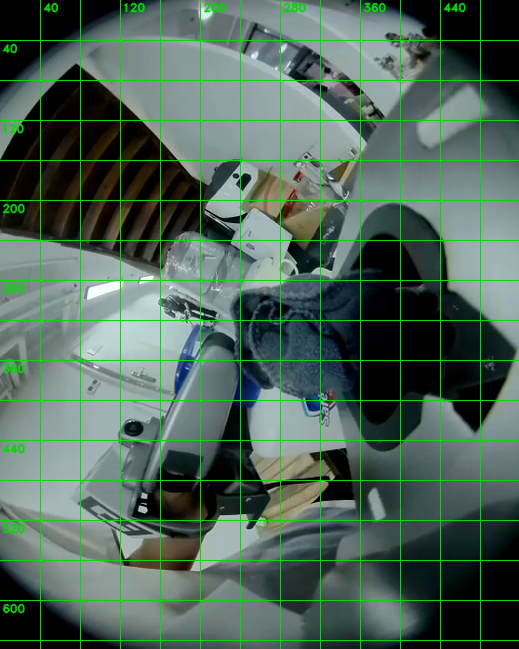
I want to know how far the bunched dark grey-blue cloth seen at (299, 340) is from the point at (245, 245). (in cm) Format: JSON {"estimate_cm": 112.2}
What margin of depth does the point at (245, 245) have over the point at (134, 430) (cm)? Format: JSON {"estimate_cm": 92.9}
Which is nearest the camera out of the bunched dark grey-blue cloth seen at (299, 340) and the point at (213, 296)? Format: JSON {"estimate": "bunched dark grey-blue cloth seen at (299, 340)"}
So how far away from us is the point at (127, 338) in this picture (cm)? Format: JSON {"estimate_cm": 207.8}
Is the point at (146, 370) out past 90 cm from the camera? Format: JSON {"estimate": true}
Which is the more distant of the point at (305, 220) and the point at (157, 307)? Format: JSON {"estimate": "point at (157, 307)"}
